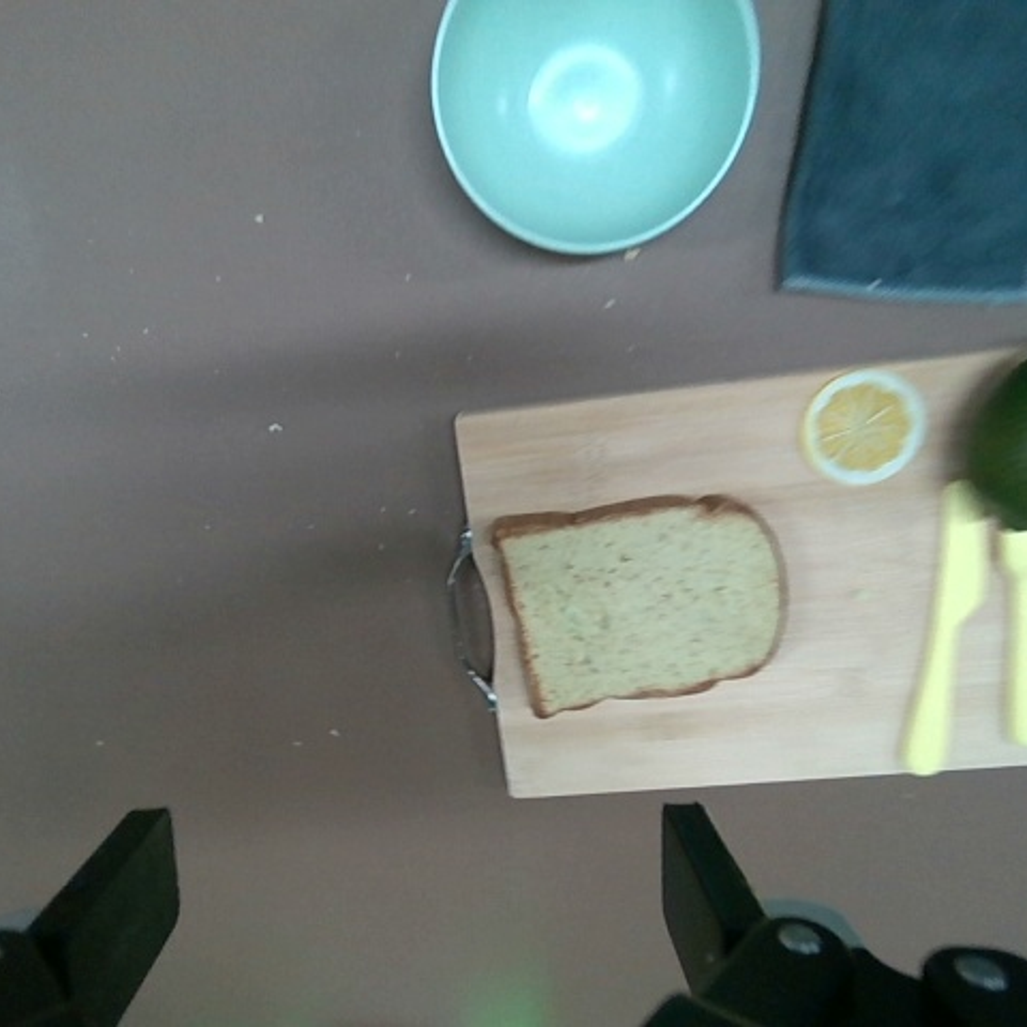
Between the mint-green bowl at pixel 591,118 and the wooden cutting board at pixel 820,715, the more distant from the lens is the wooden cutting board.
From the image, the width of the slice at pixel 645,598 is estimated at 6 inches.
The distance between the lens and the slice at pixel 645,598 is 17 inches.
